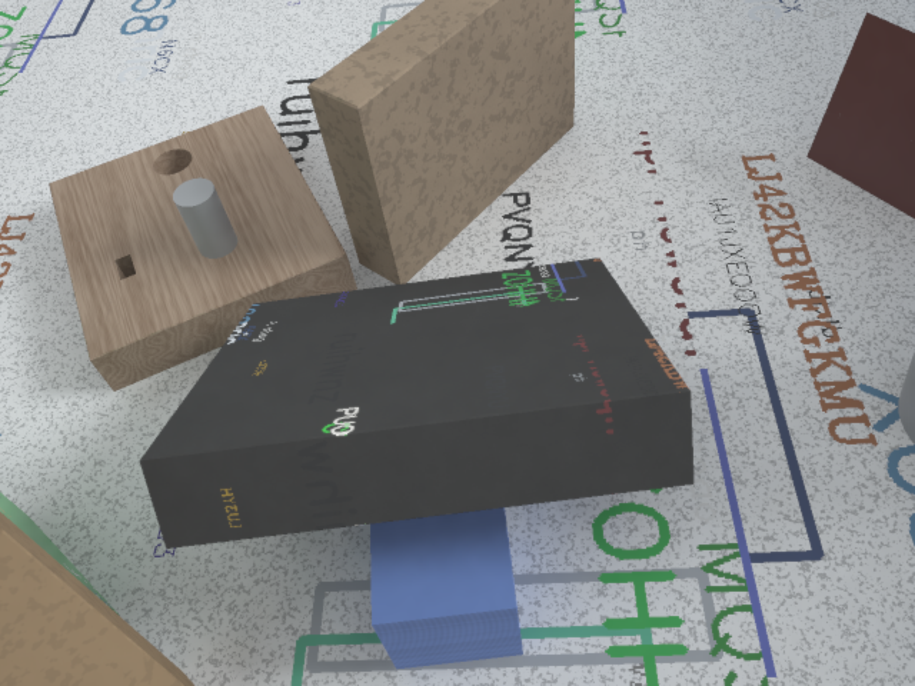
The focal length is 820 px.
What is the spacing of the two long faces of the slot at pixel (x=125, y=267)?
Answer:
about 0.7cm
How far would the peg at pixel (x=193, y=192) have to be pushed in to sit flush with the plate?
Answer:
about 3.1cm
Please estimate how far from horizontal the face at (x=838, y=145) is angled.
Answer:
about 78 degrees
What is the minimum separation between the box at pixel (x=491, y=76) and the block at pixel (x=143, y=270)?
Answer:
about 0.6cm
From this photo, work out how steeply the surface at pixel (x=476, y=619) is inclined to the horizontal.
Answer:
about 89 degrees
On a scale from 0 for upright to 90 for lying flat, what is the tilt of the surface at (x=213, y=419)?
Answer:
about 59 degrees
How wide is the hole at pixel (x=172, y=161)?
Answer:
about 1.9cm
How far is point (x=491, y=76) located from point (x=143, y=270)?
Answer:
about 17.1cm
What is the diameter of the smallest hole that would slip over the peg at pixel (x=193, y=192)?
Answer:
about 1.7cm
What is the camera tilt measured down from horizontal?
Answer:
about 52 degrees
